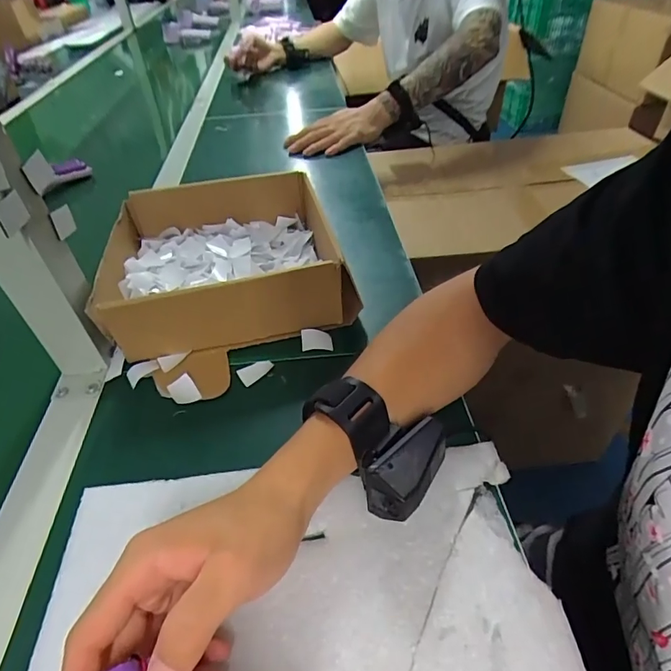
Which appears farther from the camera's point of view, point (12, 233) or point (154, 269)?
point (154, 269)

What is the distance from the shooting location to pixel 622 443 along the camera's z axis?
1.037 meters

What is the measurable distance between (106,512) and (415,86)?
788mm

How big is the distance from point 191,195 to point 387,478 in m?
0.400

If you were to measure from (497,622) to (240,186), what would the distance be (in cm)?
47.1

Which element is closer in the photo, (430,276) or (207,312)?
(207,312)

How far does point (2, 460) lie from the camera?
28.43 inches

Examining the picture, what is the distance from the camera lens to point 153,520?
0.938ft

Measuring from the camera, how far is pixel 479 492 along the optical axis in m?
0.292

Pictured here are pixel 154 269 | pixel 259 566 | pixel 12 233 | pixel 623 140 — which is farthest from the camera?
pixel 623 140

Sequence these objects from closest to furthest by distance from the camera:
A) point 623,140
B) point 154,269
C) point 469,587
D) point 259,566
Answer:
1. point 259,566
2. point 469,587
3. point 154,269
4. point 623,140

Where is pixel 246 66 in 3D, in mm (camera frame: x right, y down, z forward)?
(-225, -681, 1120)

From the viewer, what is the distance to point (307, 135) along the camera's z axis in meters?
0.747

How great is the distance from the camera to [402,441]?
10.93 inches

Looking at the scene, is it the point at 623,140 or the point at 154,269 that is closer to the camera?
the point at 154,269

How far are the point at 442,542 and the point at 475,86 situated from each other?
113.9 cm

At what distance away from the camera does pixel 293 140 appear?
2.397 feet

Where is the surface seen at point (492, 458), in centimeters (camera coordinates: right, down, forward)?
(11.0, 8.6, 31.0)

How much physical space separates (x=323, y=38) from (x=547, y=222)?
1.176 metres

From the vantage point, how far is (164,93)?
2.440 m

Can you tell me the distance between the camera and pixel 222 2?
1825 millimetres

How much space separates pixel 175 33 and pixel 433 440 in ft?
5.458

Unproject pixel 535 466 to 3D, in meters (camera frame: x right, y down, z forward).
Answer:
(0.484, 0.316, 1.070)
